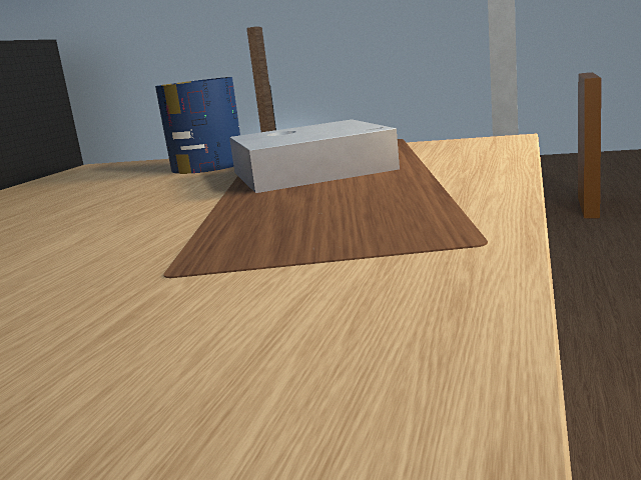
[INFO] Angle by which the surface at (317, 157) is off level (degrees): 90°
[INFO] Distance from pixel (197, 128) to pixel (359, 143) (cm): 27.0 cm
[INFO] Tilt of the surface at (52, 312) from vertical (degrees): 90°
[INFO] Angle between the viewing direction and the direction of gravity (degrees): 74°
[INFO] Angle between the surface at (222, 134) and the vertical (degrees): 1°
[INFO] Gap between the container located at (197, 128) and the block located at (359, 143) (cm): 5.4 cm
